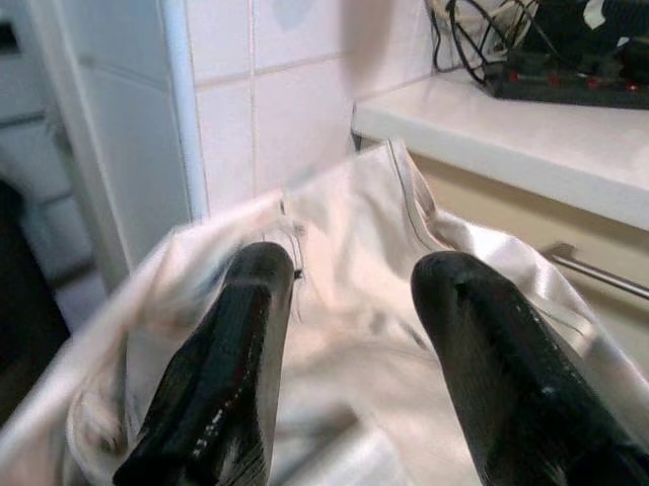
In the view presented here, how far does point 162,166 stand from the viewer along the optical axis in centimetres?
31.9

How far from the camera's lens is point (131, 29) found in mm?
271

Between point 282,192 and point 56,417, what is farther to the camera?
point 282,192

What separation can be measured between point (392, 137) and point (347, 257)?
167 mm

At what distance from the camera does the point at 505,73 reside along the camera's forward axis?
0.550 meters

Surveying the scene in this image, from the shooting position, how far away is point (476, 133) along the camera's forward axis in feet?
1.297

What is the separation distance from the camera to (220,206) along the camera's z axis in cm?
33.3

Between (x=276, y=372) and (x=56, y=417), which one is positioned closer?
(x=276, y=372)

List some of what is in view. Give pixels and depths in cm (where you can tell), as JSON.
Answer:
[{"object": "tiled wall", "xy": [295, 91], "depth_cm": 35.6}, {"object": "white cloth", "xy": [355, 406]}, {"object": "white shelf", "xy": [569, 141]}, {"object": "bulky cream cloth bag", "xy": [345, 344]}, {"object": "black power strip", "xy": [569, 81]}]

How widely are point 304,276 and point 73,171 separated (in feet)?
0.861

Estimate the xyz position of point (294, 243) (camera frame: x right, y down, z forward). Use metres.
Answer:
(-0.023, 0.005, 0.321)

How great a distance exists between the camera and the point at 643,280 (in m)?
0.350

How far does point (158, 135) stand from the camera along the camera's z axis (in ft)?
1.000

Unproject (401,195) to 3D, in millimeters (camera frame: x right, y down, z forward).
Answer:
(67, -36, 352)

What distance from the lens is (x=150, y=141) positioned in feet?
1.033

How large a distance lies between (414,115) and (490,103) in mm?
149

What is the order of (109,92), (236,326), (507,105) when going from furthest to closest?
(507,105)
(109,92)
(236,326)

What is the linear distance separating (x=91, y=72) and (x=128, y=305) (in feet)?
0.648
